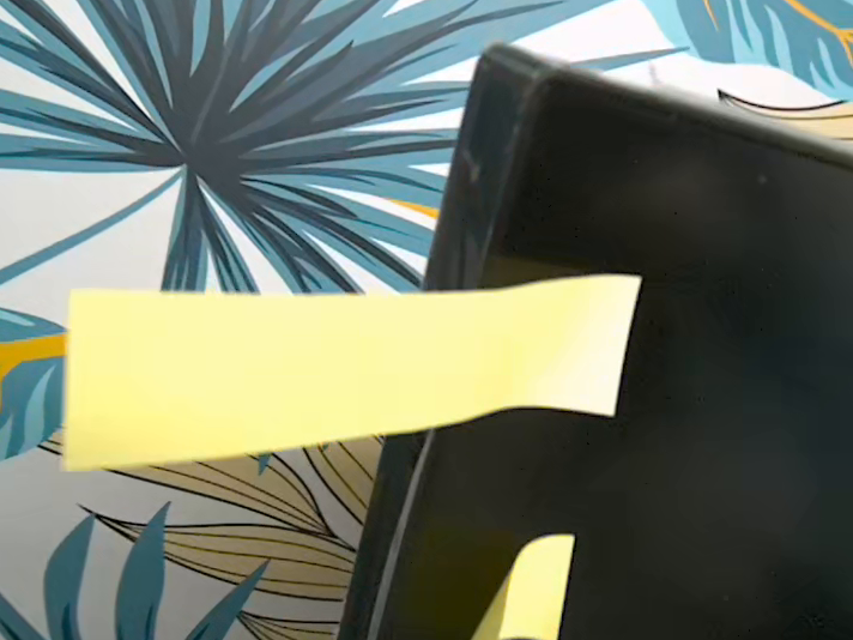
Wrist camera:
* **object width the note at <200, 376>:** 1.7 cm
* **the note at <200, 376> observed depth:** 8.1 cm
